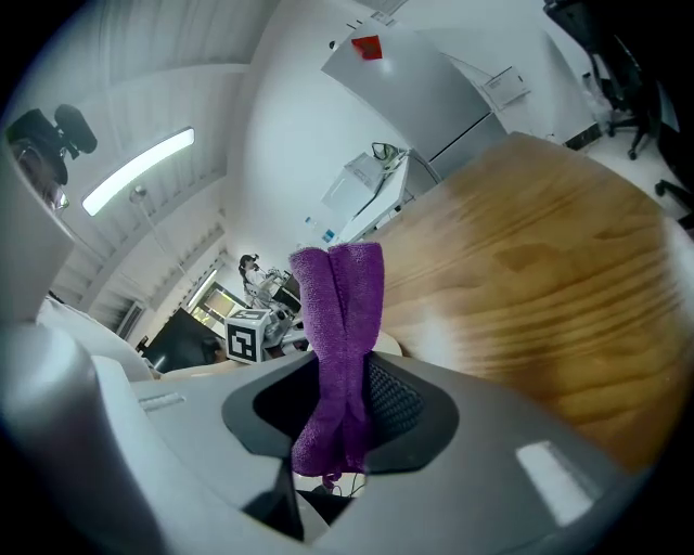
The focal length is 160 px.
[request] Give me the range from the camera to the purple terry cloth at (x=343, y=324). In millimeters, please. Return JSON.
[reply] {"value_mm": 96}
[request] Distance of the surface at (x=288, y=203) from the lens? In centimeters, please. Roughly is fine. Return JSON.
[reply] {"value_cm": 226}
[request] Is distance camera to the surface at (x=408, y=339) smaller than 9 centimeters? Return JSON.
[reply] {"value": false}
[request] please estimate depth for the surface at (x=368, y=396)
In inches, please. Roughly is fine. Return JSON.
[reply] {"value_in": 4}
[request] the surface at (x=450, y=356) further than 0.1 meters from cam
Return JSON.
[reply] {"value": true}
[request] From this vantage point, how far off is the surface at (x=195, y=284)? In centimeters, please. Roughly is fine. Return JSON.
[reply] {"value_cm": 378}
